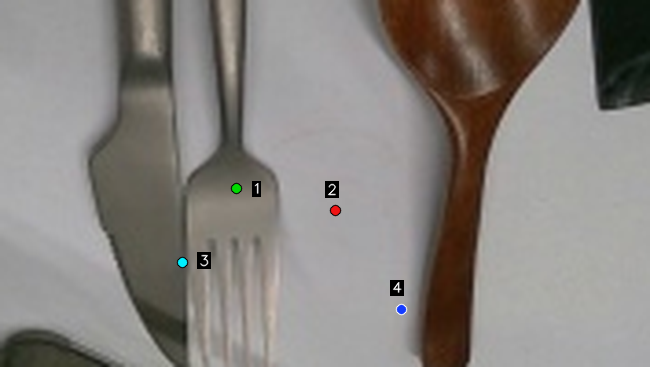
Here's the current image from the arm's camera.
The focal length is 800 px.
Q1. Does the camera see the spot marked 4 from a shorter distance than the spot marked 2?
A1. No

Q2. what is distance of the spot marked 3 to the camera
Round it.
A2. Around 21 cm.

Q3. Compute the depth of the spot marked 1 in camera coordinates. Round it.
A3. Somewhere near 20 cm.

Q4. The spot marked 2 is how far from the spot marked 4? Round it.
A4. Roughly 5 cm.

